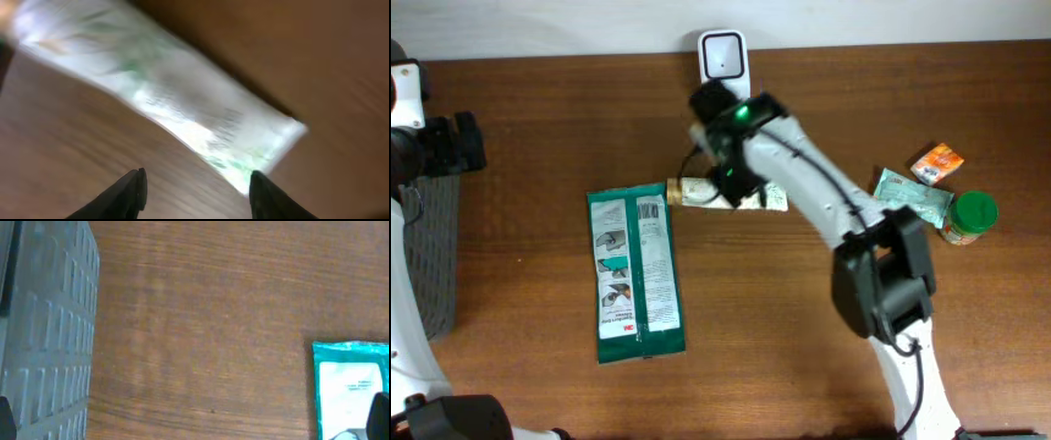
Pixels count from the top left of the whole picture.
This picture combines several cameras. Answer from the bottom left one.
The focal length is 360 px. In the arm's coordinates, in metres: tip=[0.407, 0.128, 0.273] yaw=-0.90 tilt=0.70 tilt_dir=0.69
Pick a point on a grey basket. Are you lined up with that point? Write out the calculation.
Grey basket: at (38, 364)
Going straight down, the gripper lands at: (197, 386)
Offset right in the picture ≈ -0.077 m
Offset up in the picture ≈ 0.015 m
Picture right, in the arm's axes = (cos(yaw), sin(yaw)) = (cos(-0.90), sin(-0.90)) = (0.622, -0.783)
Picture up, in the arm's axes = (-sin(yaw), cos(yaw)) = (0.783, 0.622)
Move = offset right × picture right + offset up × picture up = -0.077 × (0.622, -0.783) + 0.015 × (0.783, 0.622) = (-0.036, 0.070) m
Target = tip + move = (0.407, 0.128) + (-0.036, 0.070) = (0.371, 0.198) m
Distance to move = √((-0.036)² + 0.070²) = 0.079 m
Lined up (within 0.02 m)? 0.079 ≥ 0.02, so no
